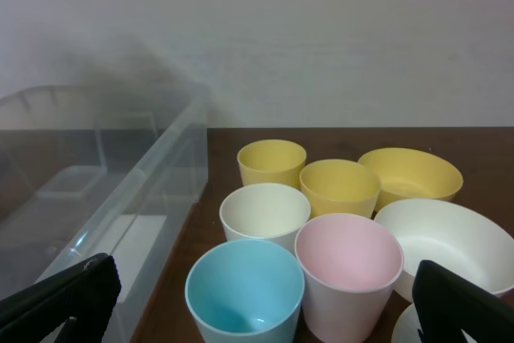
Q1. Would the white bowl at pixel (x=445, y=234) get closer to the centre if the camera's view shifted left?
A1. No.

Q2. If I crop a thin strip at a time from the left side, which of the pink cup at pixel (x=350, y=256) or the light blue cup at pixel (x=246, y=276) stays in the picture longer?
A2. The pink cup.

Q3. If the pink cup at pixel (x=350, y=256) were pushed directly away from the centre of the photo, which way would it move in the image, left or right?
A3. Right.

